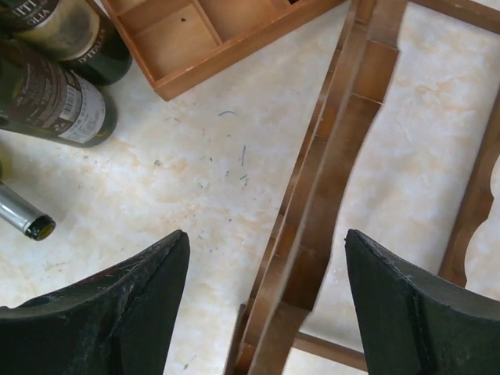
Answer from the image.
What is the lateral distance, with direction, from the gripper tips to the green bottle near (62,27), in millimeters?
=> 172 mm left
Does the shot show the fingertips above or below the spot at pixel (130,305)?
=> above
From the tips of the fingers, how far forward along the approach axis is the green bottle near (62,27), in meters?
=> 0.20 m
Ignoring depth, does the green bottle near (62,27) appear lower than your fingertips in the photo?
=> no
